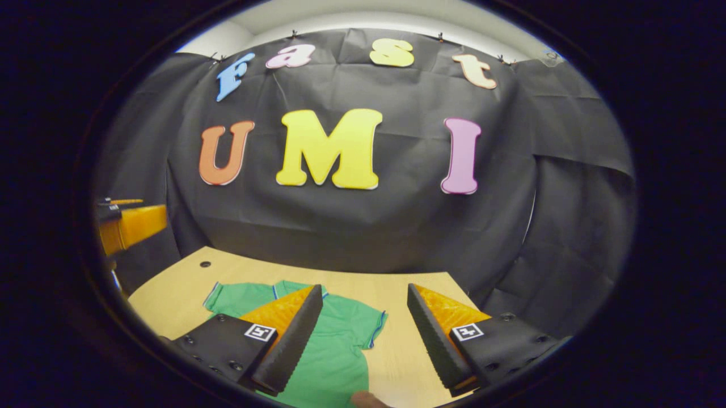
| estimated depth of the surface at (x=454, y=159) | 56.1 centimeters. |
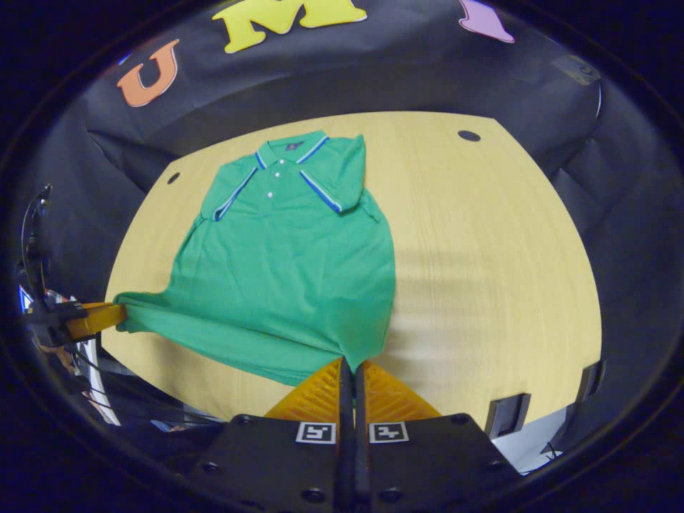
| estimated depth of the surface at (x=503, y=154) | 35.0 centimeters. |
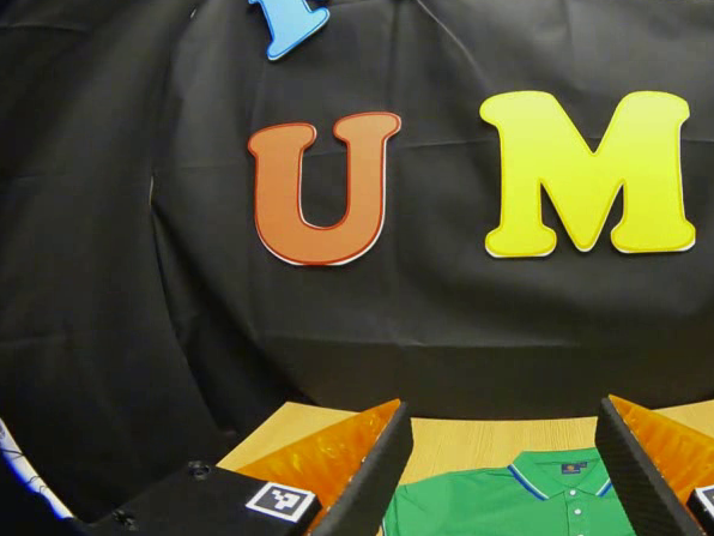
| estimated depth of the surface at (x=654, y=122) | 41.9 centimeters. |
